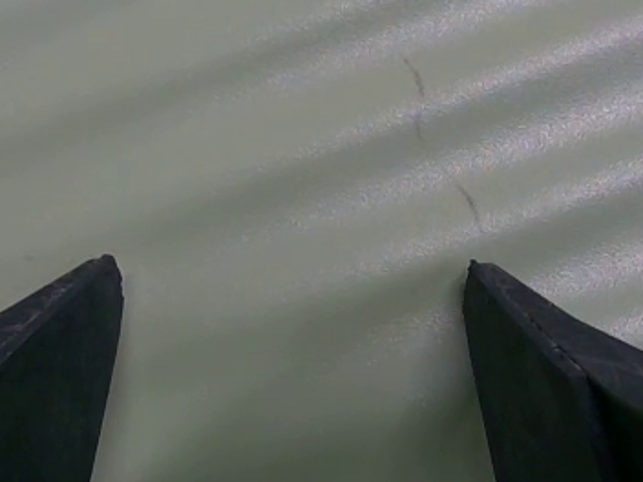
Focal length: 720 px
Q1. Work out how far the spot at pixel (388,298) is from the camera's viewpoint. Tell me briefly.
A1. That's 0.153 metres.

Q2. Work out how far the spot at pixel (231,267) is from the camera's viewpoint. Tell me briefly.
A2. That's 0.159 metres.

Q3. Work out how far the spot at pixel (344,464) is from the camera's viewpoint. Tell me briefly.
A3. That's 0.150 metres.

Q4. Work out how far the spot at pixel (187,201) is from the camera's viewpoint. Tell me briefly.
A4. That's 0.163 metres.

